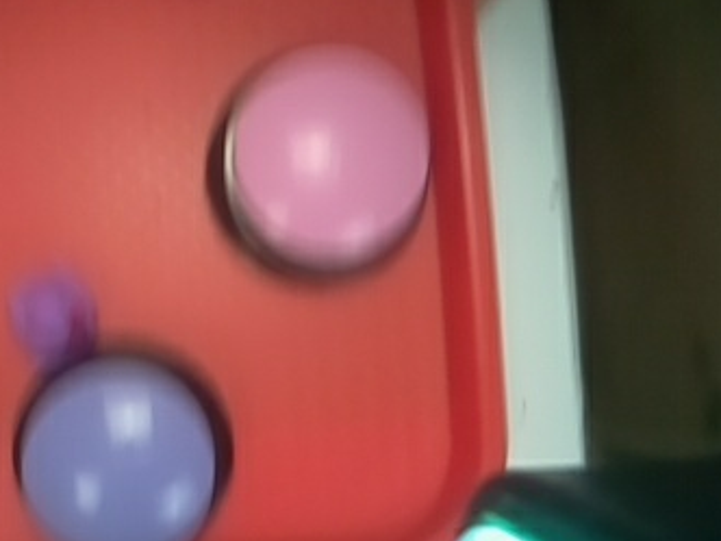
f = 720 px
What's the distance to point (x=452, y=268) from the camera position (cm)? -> Depth: 30.1cm.
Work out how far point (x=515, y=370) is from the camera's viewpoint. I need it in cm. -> 31.0cm or so.
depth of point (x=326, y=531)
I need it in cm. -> The camera is 28.3cm from point (x=326, y=531).
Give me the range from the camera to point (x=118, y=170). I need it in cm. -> It's about 27.7cm away.
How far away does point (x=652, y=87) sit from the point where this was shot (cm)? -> It's about 29.3cm away.
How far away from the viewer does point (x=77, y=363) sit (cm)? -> Estimated at 25.6cm.
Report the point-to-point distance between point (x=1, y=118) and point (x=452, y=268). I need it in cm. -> Estimated: 19.0cm.
